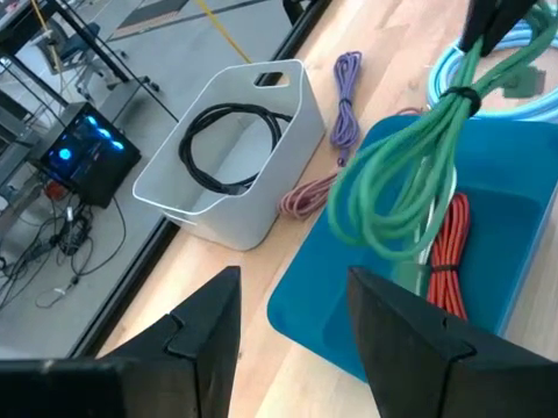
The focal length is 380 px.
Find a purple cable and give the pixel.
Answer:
(347, 99)

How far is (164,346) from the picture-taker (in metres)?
0.060

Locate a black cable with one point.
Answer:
[228, 145]

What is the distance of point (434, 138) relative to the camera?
145mm

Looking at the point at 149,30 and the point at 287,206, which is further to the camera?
the point at 149,30

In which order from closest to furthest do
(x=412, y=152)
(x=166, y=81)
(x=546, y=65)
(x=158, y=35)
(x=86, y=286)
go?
(x=412, y=152)
(x=546, y=65)
(x=86, y=286)
(x=166, y=81)
(x=158, y=35)

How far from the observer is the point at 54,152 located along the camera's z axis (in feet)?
6.987

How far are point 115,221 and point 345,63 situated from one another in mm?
2038

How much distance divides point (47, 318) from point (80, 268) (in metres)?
0.312

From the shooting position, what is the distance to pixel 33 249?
8.131 feet

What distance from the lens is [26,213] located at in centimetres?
279.0

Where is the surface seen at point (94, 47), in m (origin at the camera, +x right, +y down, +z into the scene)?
(-1.397, -1.228, 2.763)

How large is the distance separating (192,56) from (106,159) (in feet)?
4.078

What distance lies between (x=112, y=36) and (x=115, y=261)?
3652mm

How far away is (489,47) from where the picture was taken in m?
0.163

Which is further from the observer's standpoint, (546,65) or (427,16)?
(427,16)

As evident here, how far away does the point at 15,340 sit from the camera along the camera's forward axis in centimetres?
198.8

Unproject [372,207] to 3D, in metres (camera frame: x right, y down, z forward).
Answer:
(0.032, -0.001, 0.133)

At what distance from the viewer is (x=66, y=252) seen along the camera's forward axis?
87.14 inches

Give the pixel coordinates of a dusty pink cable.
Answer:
[306, 197]

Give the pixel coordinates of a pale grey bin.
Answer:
(230, 174)
